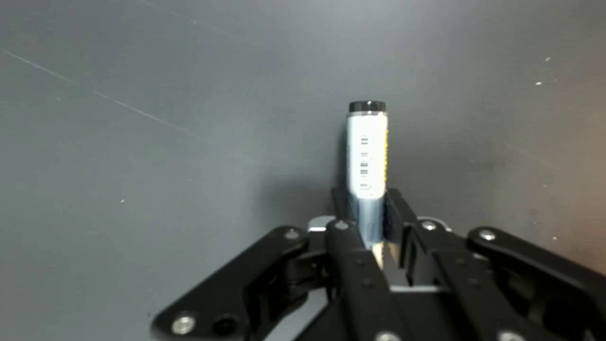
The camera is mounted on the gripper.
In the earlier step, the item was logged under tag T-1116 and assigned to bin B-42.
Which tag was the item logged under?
Tag T-1116
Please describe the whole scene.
A black robot gripper reaches in from the bottom of the view around a slim, pen-like object. The object lies on a plain dark grey surface with a few thin scratches and small pale specks. Nothing else is lying on the visible part of the surface.
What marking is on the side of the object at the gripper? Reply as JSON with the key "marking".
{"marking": "short dark lines of print"}
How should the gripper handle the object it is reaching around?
Close the fingers gently and evenly around its middle so it doesn't roll or slip.
Looking at this photo, would you say the pen located at (367, 152) is nearer to the camera than the surface at (140, 250)? True or false?
true
